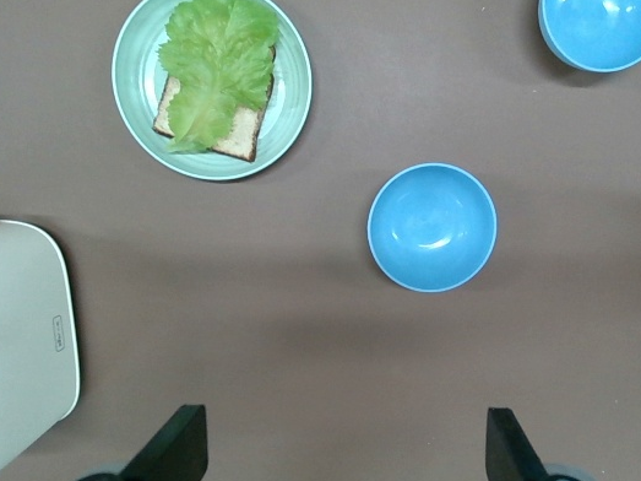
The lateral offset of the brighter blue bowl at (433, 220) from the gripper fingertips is 3 inches right.
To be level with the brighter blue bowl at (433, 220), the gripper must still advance 15 inches.
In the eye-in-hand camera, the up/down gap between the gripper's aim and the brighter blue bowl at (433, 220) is 2 inches up.
